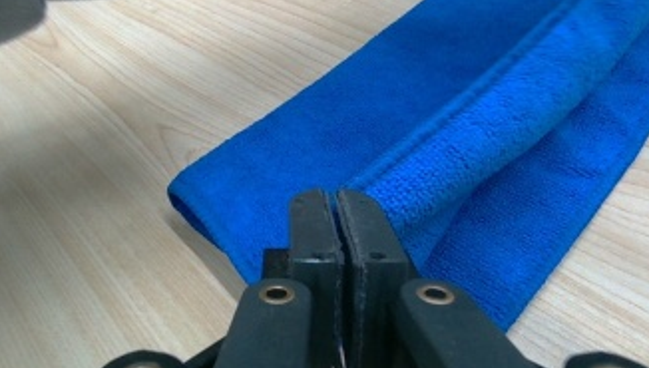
Between the spot at pixel (196, 263) and the spot at pixel (110, 20), the one that comes first in depth is the spot at pixel (196, 263).
In this image, the depth of the spot at pixel (22, 116) is roughly 25 cm.
In this photo, of the spot at pixel (349, 24) and the spot at pixel (564, 287), the one closer to the camera is the spot at pixel (564, 287).
Going straight from the spot at pixel (22, 116) to the spot at pixel (273, 88) covers 16 cm.
Seen from the camera, the spot at pixel (273, 88) lies at a depth of 24 cm.
The spot at pixel (339, 50) appears at a camera distance of 26 cm.
